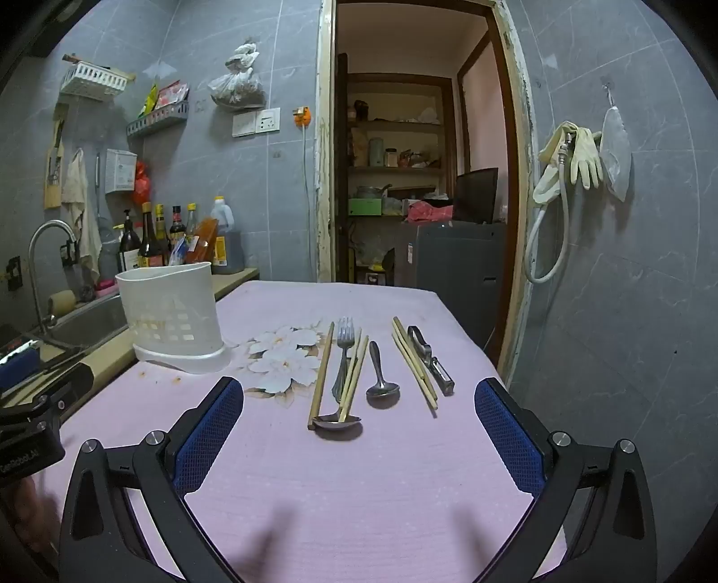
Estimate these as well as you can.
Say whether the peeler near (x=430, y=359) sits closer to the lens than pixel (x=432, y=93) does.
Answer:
yes
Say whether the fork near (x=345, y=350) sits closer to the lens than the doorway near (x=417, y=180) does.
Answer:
yes
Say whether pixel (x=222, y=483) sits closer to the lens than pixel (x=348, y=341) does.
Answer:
yes
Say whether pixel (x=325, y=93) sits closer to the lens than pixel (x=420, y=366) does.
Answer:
no
